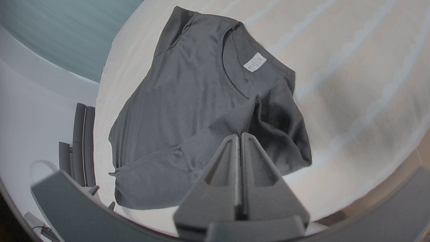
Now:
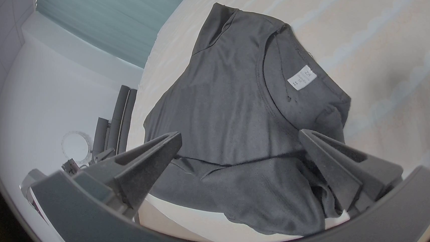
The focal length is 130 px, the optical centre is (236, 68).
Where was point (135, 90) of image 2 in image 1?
[92, 107]
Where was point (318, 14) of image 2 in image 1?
[265, 12]
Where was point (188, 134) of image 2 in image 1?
[158, 134]
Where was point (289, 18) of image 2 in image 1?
[242, 18]
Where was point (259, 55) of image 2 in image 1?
[218, 49]
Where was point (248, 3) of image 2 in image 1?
[206, 6]
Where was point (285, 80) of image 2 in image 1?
[242, 66]
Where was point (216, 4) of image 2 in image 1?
[176, 7]
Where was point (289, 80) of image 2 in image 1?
[245, 66]
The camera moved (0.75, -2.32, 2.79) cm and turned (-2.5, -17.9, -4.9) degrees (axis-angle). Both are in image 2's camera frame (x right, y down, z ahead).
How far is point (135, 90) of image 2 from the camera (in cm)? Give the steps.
Match in image 1: (92, 107)
Lens distortion: too large to triangulate
Depth by eye ≈ 192.8 cm
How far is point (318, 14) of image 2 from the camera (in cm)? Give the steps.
Match in image 1: (265, 12)
Lens distortion: too large to triangulate
Depth by eye ≈ 16.6 cm
